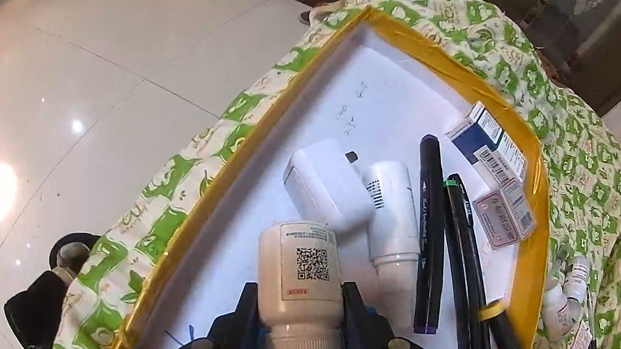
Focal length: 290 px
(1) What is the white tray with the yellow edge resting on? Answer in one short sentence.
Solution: The tray is resting on a green and white patterned cloth.
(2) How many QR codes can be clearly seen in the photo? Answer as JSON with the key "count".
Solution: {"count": 1}
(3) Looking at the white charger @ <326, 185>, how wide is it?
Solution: 0.038 meters
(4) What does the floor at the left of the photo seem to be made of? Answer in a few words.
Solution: Shiny, pale tiles
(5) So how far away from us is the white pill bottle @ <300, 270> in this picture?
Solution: 0.099 meters
